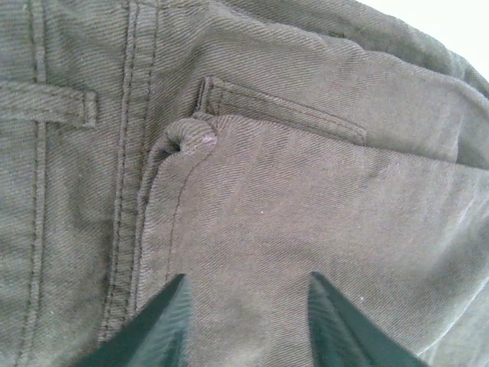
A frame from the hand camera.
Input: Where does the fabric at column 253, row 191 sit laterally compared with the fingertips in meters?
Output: 0.003 meters right
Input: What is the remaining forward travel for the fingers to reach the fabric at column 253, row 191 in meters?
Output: about 0.073 meters
